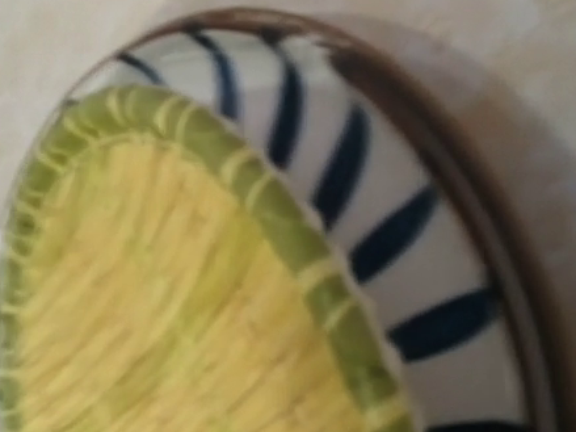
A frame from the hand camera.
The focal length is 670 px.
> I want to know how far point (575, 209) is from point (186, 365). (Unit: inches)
3.5 in
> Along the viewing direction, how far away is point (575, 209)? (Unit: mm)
127 mm
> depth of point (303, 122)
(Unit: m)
0.146 m
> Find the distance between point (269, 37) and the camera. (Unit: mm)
140 mm
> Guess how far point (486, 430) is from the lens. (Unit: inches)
4.6 in
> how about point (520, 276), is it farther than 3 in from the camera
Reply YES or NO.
YES
